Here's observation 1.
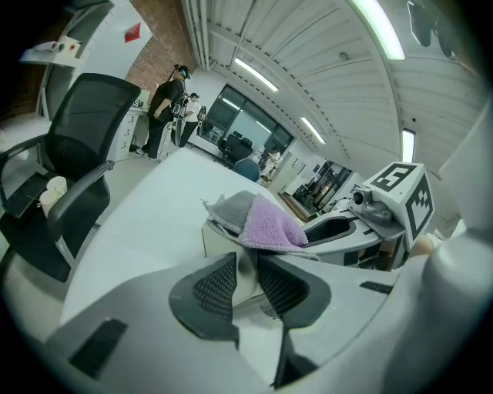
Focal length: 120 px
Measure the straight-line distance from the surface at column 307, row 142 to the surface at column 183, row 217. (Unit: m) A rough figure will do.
6.0 m

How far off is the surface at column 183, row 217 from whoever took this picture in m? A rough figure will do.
0.2 m

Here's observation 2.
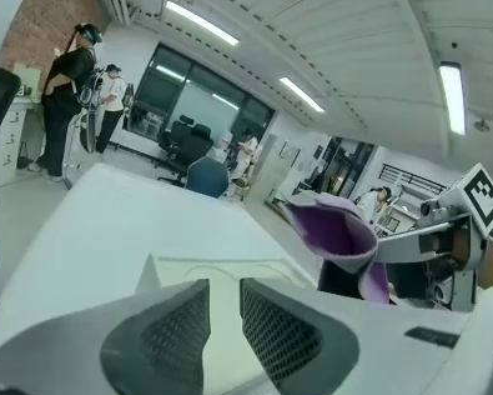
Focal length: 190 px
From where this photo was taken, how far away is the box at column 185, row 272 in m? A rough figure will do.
0.2 m

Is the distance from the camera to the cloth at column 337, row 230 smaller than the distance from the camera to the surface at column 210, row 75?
yes

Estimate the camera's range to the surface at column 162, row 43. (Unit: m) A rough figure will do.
3.3 m

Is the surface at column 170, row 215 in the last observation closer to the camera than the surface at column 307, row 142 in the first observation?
yes

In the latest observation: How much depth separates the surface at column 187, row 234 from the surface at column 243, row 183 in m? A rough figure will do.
3.3 m

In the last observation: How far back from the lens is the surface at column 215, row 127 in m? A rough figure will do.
4.7 m

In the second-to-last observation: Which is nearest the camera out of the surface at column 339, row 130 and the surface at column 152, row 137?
the surface at column 152, row 137

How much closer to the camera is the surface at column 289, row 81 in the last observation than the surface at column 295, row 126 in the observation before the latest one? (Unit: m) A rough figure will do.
1.2 m

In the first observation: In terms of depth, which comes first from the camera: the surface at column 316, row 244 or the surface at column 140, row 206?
the surface at column 316, row 244

